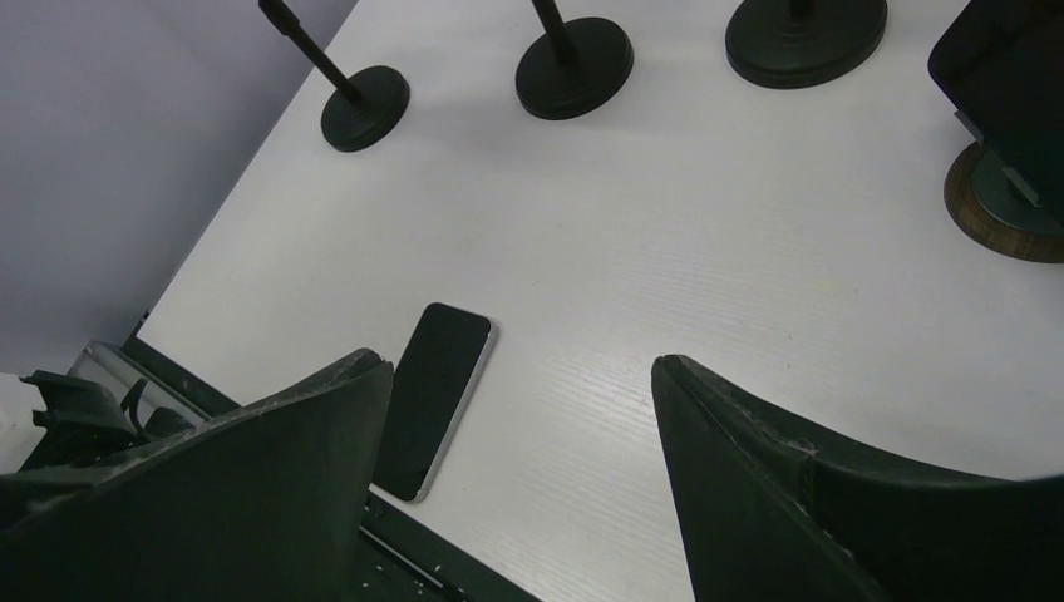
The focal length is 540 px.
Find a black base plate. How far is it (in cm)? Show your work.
Location: (563, 93)
Endpoints: (519, 99), (628, 39)
Apparent span = √((628 - 519)² + (99 - 39)²) = 124 px
Real span ≈ 10.9 cm
Distance from the camera = focal length · real span / apparent span = 540 · 10.9 / 124 = 47.5 cm
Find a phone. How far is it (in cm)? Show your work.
Location: (452, 341)
Endpoints: (386, 489), (464, 311)
Apparent span = √((464 - 386)² + (489 - 311)²) = 194 px
Real span ≈ 14.4 cm
Distance from the camera = focal length · real span / apparent span = 540 · 14.4 / 194 = 40.1 cm
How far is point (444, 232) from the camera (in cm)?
48.6
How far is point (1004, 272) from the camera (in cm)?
30.1
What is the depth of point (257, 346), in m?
0.52
